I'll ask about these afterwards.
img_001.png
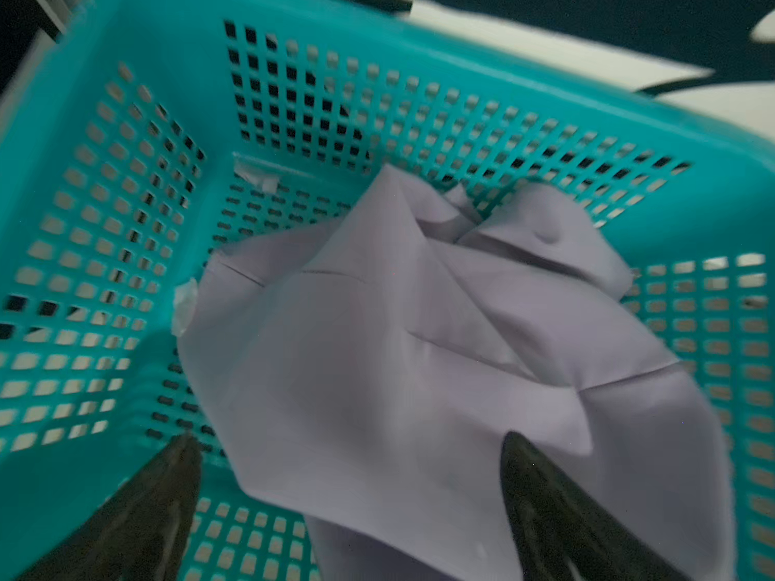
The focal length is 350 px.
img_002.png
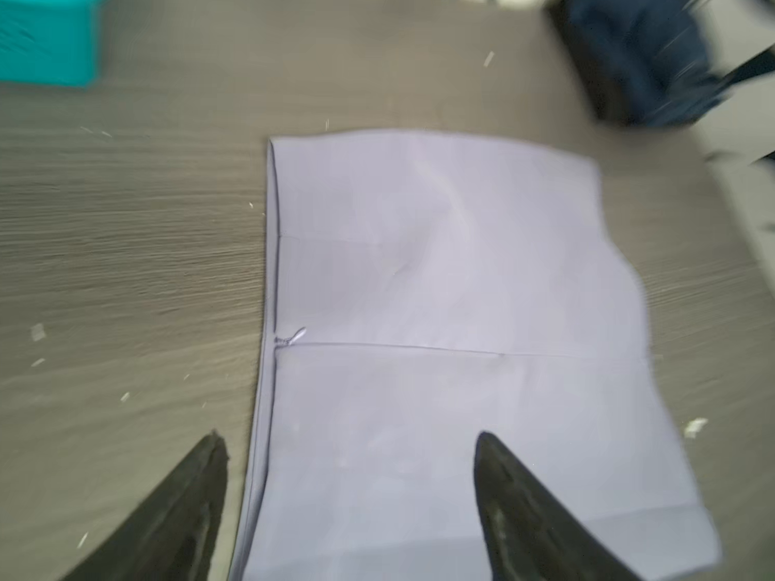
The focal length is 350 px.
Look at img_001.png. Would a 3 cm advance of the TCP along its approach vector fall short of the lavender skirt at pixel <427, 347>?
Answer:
Yes.
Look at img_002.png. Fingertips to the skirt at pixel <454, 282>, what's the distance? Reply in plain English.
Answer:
approx 26.0 cm
